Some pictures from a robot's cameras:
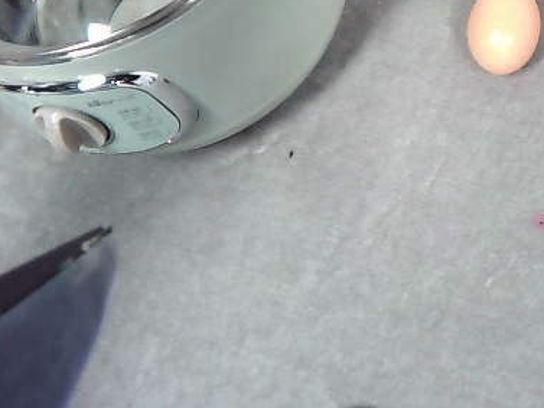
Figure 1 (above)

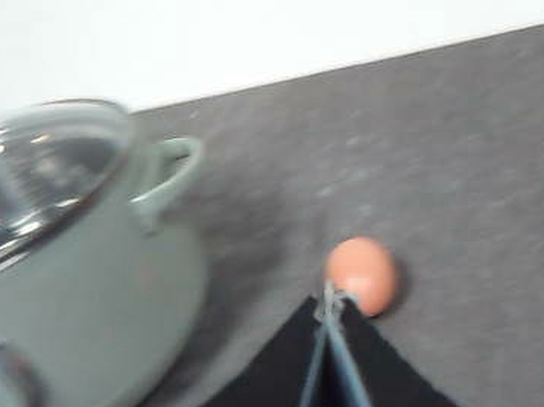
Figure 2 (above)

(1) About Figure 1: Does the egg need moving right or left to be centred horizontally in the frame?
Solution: left
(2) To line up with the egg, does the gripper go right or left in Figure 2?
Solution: right
